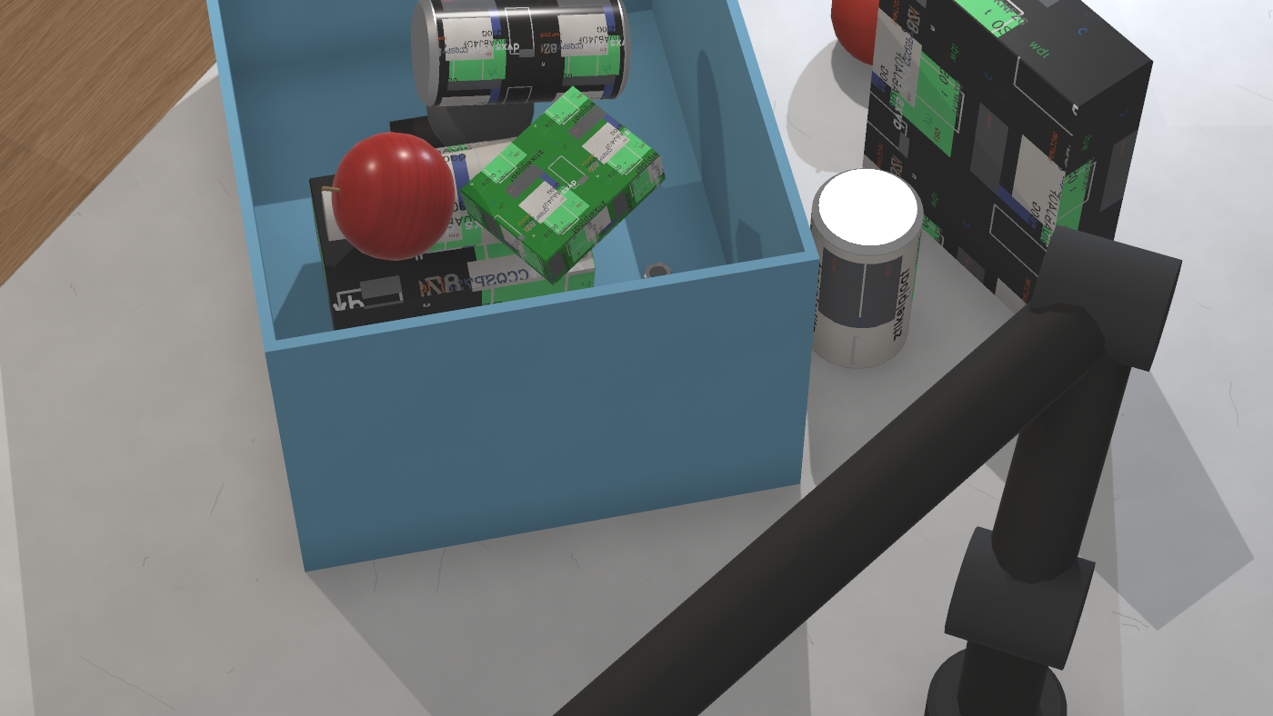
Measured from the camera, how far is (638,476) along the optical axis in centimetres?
165.0

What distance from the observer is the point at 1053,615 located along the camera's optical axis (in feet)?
4.738

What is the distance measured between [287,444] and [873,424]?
376 mm

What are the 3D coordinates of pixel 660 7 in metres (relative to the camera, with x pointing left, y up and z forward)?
(-0.016, 0.233, 1.878)

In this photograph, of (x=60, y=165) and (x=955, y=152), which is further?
(x=60, y=165)

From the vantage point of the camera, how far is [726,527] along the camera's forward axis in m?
1.675

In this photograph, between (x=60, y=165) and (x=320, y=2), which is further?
(x=60, y=165)

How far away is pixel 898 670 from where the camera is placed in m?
1.619

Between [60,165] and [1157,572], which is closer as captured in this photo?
[1157,572]

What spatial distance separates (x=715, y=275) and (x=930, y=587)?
263mm

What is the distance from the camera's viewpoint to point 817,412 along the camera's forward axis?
1.724 metres

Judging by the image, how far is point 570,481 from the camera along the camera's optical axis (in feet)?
5.376

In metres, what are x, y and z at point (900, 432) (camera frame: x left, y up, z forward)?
(-0.129, -0.037, 1.372)

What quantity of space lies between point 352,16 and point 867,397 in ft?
1.422

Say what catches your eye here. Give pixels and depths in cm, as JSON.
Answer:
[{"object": "box", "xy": [563, 184], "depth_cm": 161.8}]

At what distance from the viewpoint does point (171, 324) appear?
1.763 m

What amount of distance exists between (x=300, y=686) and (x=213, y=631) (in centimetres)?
6.5

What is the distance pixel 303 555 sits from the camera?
5.389 feet
